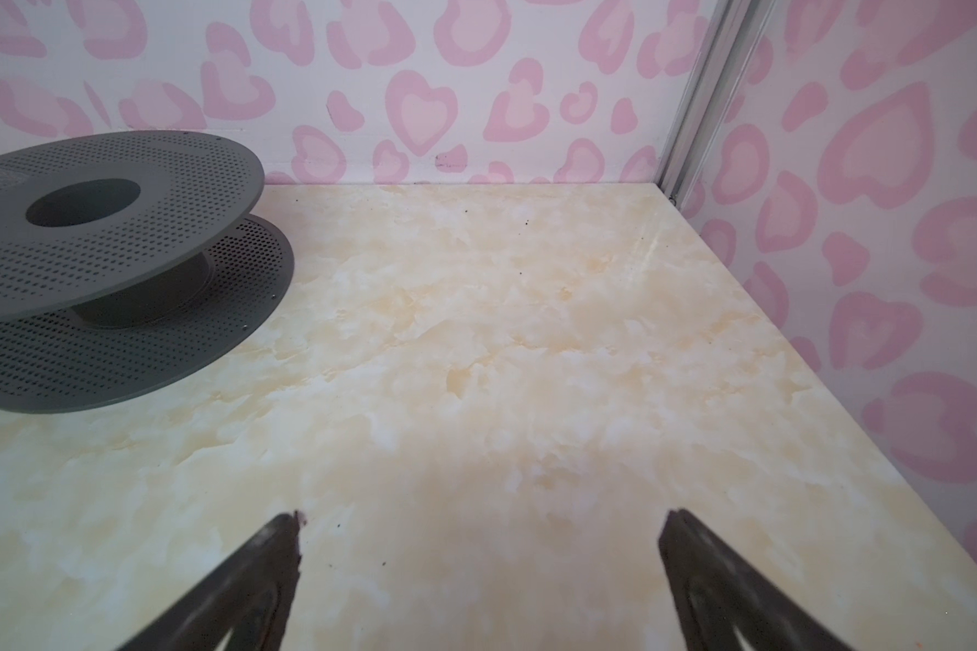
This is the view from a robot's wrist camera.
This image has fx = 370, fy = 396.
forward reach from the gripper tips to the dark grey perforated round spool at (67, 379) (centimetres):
12
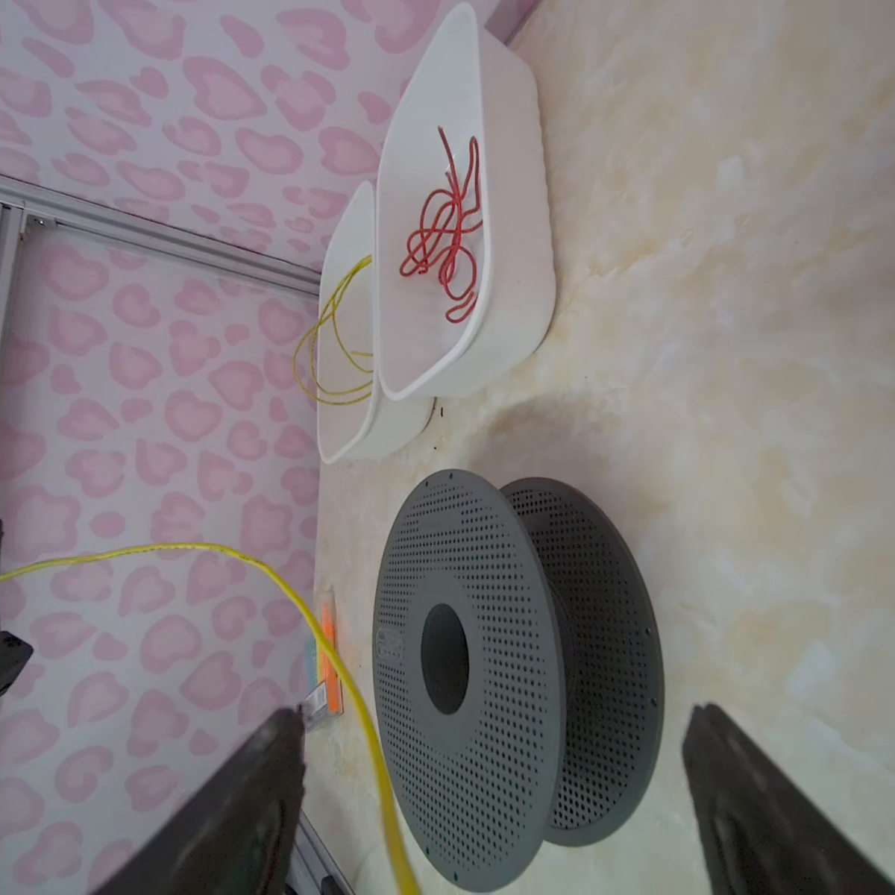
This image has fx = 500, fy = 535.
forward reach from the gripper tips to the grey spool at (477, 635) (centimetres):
13
